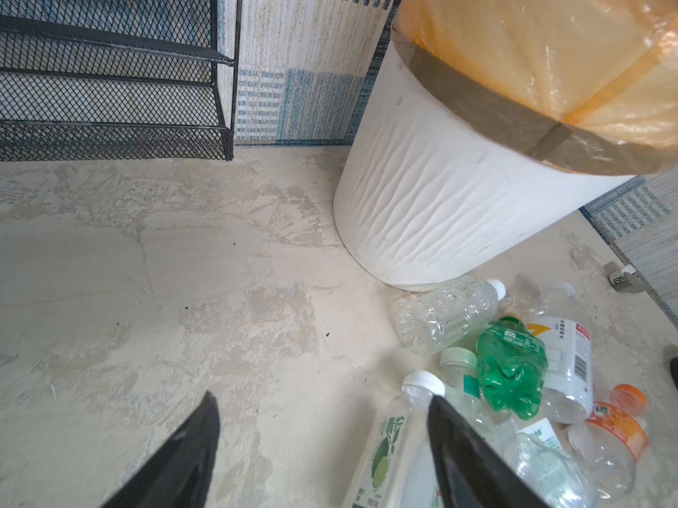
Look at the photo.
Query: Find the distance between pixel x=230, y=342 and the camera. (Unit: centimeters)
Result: 29.3 centimeters
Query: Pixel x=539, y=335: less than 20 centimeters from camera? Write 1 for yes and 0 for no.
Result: 0
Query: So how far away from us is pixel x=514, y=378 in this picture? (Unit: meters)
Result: 0.287 meters
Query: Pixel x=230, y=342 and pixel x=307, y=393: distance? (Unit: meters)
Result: 0.093 meters
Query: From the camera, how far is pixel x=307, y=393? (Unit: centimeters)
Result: 29.6 centimeters
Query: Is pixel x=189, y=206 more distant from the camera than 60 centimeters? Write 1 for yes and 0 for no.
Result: 0
